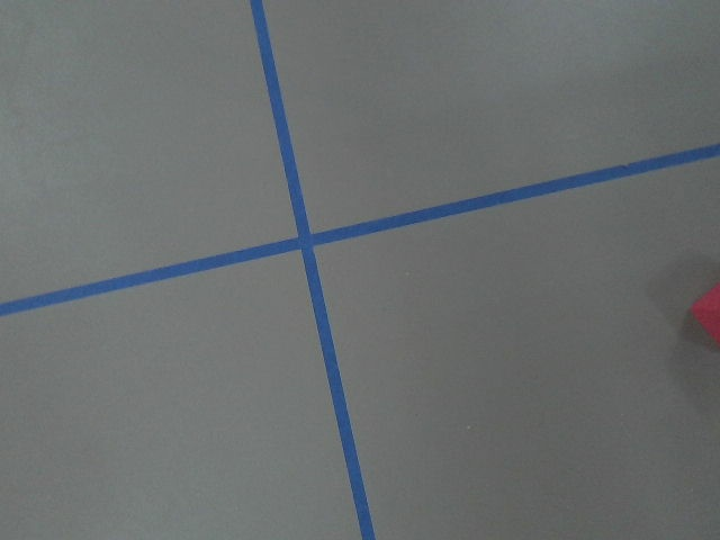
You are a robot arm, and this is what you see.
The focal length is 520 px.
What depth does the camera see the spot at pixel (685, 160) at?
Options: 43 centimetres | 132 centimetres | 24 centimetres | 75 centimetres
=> 43 centimetres
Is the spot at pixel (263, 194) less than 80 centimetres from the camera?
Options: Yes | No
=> Yes
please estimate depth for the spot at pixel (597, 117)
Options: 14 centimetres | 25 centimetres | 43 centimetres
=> 43 centimetres
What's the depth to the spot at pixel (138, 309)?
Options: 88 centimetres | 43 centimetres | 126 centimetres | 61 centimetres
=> 43 centimetres
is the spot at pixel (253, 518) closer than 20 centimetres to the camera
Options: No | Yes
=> No
